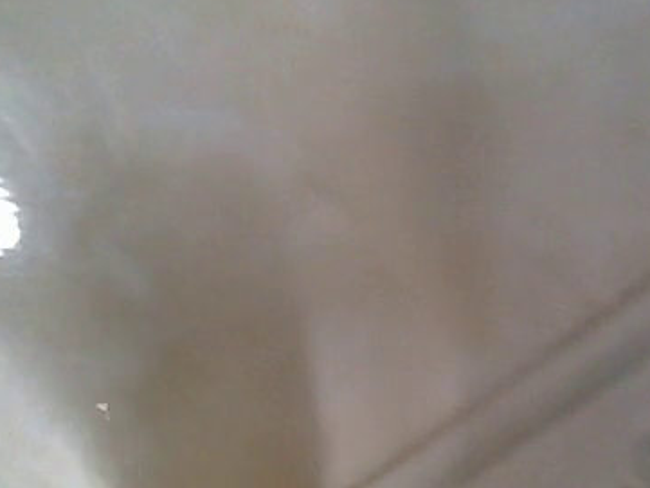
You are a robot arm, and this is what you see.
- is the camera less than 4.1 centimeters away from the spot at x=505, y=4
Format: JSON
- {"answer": false}
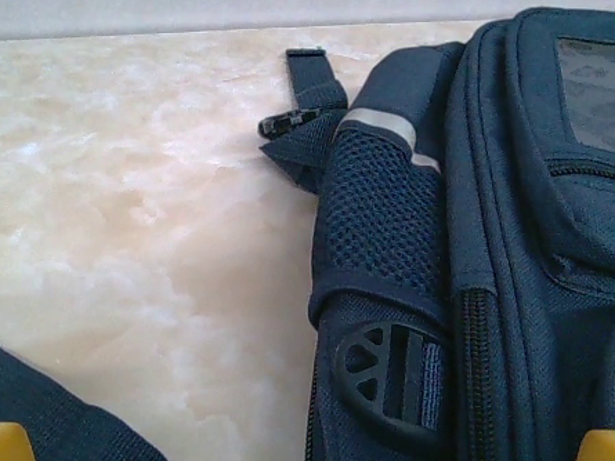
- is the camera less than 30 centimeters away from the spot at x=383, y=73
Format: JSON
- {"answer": true}
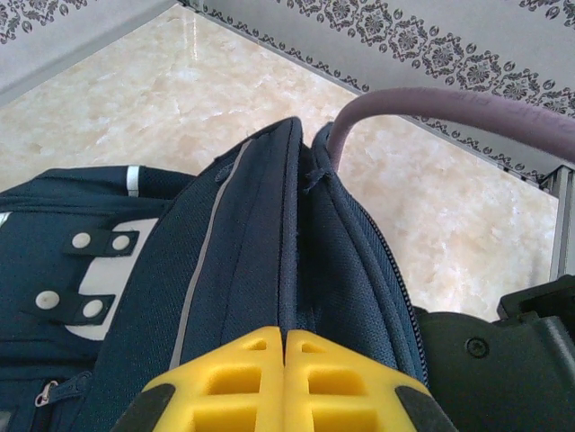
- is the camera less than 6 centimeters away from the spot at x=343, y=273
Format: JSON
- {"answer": false}
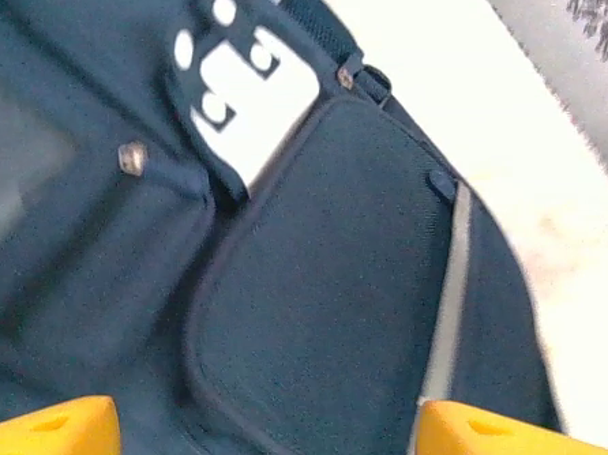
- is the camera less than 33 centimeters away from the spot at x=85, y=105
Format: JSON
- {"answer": true}
